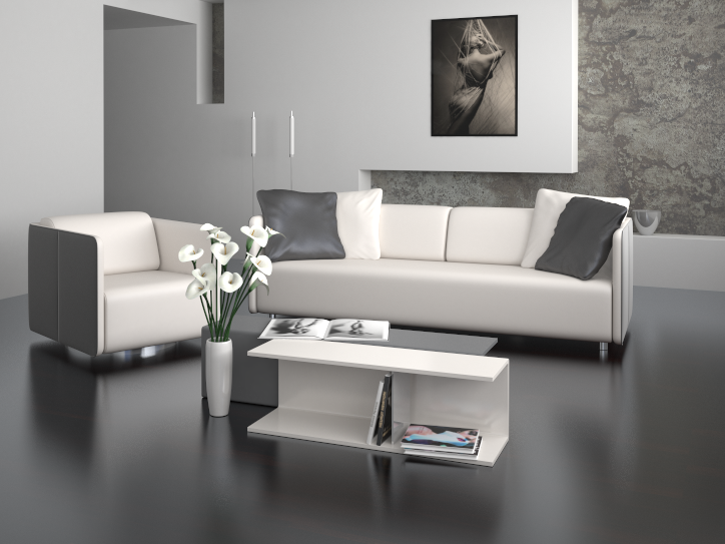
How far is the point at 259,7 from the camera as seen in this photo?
7988mm

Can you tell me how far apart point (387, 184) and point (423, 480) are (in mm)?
5157

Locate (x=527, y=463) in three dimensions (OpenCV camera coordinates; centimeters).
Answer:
(58, 67, 328)

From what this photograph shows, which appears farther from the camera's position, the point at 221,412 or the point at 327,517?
the point at 221,412

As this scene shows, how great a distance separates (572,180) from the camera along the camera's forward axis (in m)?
7.41

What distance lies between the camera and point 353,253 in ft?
18.9

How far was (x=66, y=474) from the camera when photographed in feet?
10.2

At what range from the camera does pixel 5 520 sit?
2.75 meters

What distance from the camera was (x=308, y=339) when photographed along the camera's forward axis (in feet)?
12.3

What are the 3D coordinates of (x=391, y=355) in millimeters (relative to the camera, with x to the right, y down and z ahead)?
(108, 315, 3498)

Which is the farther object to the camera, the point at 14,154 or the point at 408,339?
the point at 14,154

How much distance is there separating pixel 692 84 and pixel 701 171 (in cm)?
69

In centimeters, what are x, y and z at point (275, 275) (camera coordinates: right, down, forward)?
(-54, 2, 549)

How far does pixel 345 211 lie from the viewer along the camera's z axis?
584cm

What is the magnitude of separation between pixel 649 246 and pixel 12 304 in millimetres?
4758

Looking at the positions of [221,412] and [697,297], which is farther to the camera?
[697,297]

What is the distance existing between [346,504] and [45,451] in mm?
1196

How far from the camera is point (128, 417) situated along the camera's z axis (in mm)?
3731

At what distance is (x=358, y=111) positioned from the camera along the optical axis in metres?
7.76

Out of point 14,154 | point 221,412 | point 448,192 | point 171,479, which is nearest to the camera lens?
point 171,479

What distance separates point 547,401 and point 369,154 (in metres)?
4.14

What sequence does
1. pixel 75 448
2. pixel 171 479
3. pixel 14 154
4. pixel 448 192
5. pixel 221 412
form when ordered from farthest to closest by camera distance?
pixel 448 192
pixel 14 154
pixel 221 412
pixel 75 448
pixel 171 479

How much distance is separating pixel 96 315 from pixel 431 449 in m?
1.99
